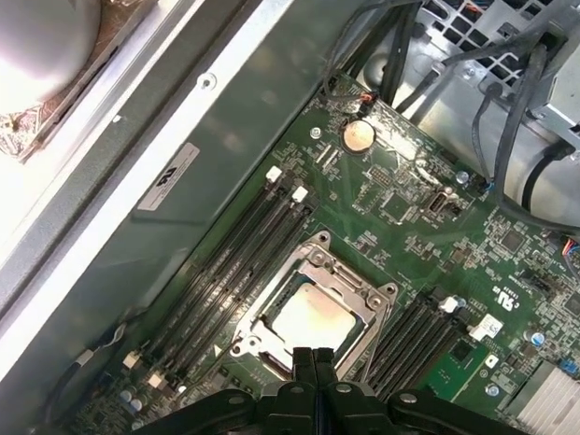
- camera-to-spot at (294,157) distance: 24.6 cm.
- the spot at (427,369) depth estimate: 23.5 cm.
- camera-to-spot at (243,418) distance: 10.1 cm.
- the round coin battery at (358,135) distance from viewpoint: 24.0 cm.
